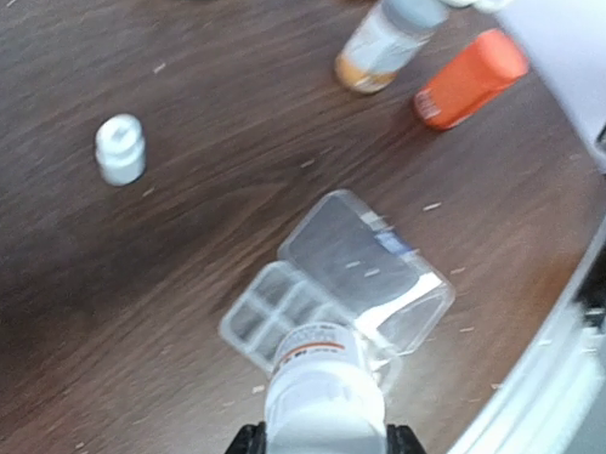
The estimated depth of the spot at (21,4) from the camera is 0.288 metres.
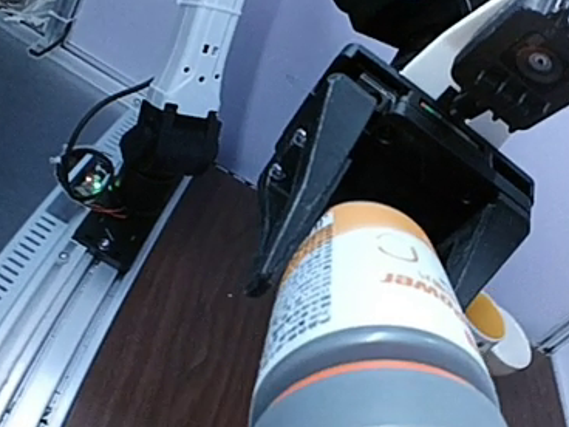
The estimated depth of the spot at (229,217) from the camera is 0.676 metres.
